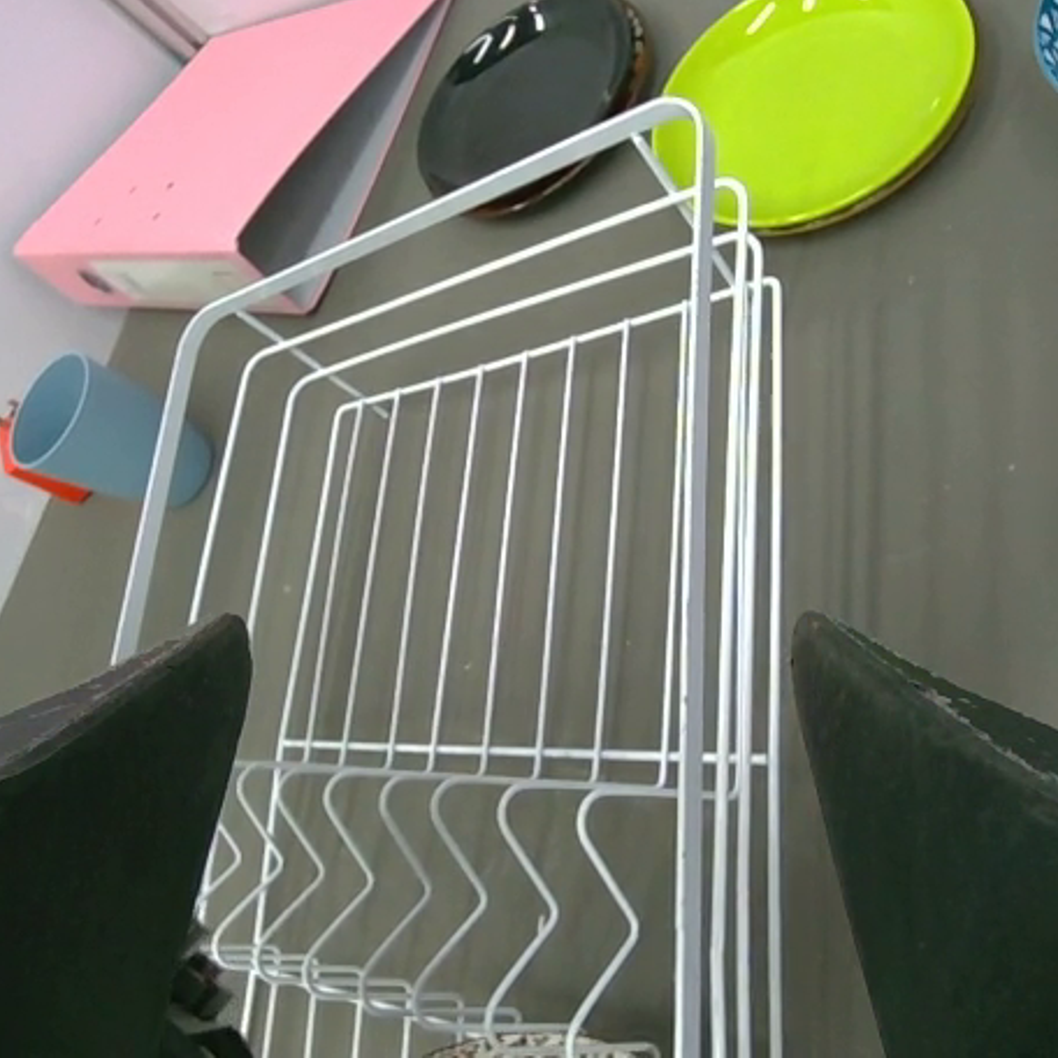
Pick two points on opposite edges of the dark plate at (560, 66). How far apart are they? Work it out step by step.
True size ≈ 15.4 cm
Edges: (421, 128), (642, 26)
Apparent size = √((642 − 421)² + (128 − 26)²) = 243 px
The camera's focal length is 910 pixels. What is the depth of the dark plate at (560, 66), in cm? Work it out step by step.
Distance from the camera = focal length × true size / apparent size = 910 × 15.4 / 243 = 57.7 cm
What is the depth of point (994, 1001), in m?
0.085
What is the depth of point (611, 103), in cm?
49.9
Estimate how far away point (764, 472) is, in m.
0.395
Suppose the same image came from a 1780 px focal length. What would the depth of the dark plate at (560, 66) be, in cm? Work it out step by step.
Distance from the camera = focal length × true size / apparent size = 1780 × 15.4 / 243 = 112.8 cm
